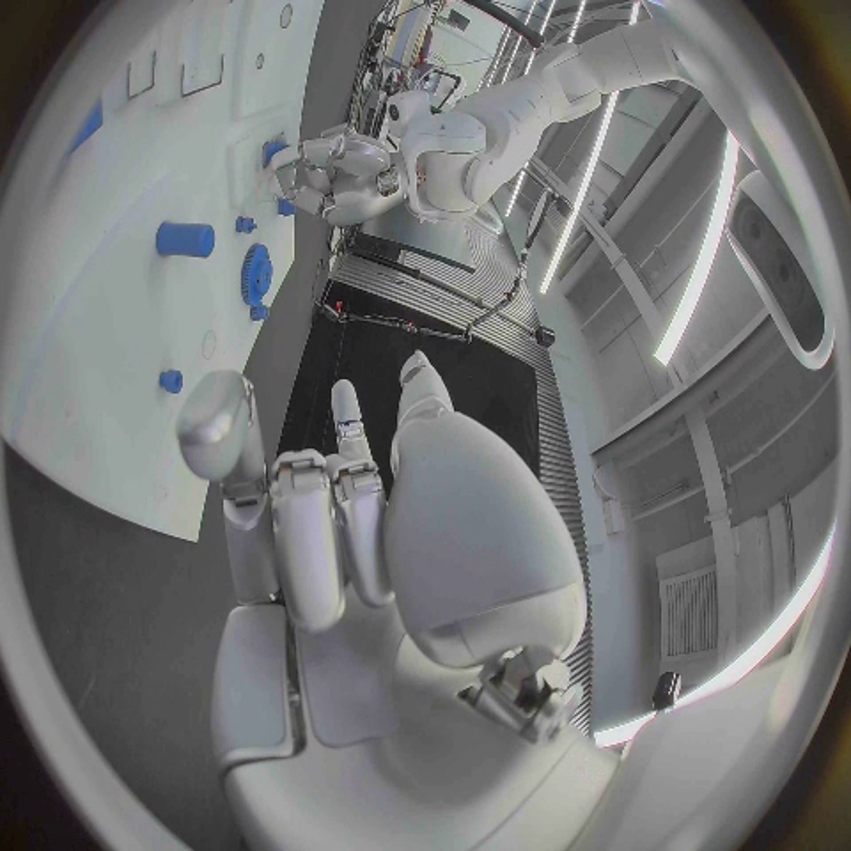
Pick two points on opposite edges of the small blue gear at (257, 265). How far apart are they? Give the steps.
True size ≈ 6.0 cm
Edge pixels: (257, 243), (257, 305)
Apparent size = 305 − 243 = 62 px
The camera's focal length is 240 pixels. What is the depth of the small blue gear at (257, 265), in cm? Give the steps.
Depth = focal length × true size / apparent size = 240 × 6.0 / 62 = 23.2 cm
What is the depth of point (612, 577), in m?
1.534
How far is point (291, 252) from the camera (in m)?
0.344
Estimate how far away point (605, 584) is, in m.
1.491
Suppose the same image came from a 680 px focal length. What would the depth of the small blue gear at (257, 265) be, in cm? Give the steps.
Depth = focal length × true size / apparent size = 680 × 6.0 / 62 = 65.8 cm
